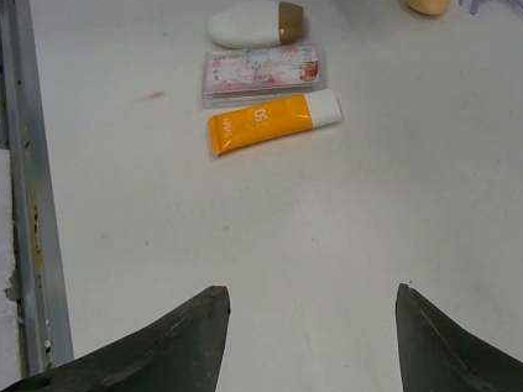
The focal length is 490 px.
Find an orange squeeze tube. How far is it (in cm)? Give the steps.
Position in the image: (288, 115)
Opposite edges: (210, 136), (336, 102)
Size in the image = √((336 − 210)² + (136 − 102)²) = 131 px
True size ≈ 11.6 cm
Depth = focal length × true size ÷ size in the image = 490 × 11.6 ÷ 131 = 43.4 cm
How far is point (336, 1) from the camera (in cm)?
51.7
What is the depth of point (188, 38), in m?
0.501
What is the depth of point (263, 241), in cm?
38.9
